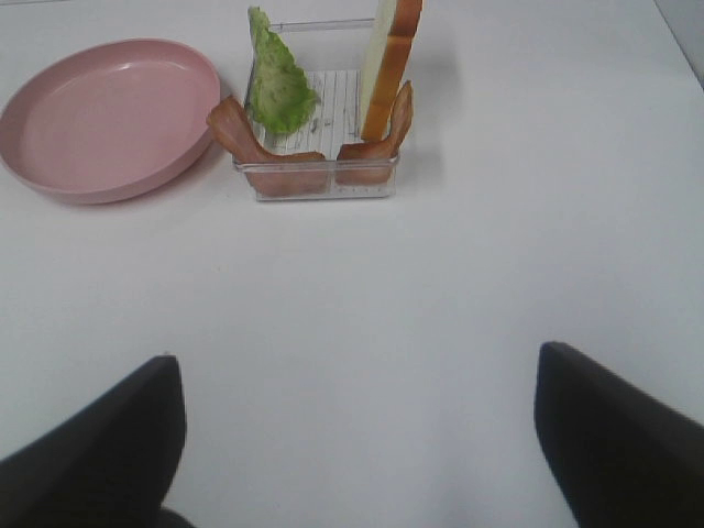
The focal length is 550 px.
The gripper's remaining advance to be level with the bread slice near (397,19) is 32.6 centimetres.
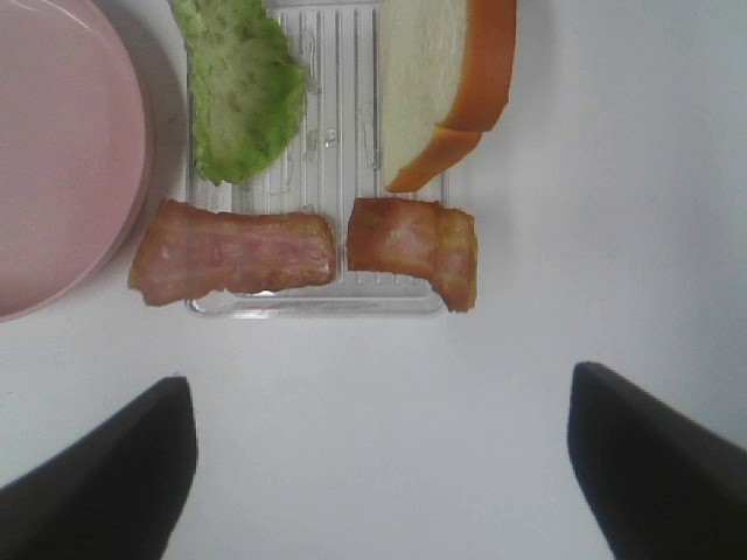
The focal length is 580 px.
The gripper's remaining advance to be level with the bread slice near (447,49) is 12.8 centimetres.
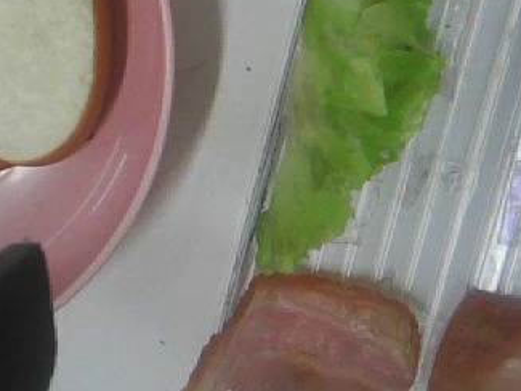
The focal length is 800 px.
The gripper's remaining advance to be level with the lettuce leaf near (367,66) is 7.3 centimetres.
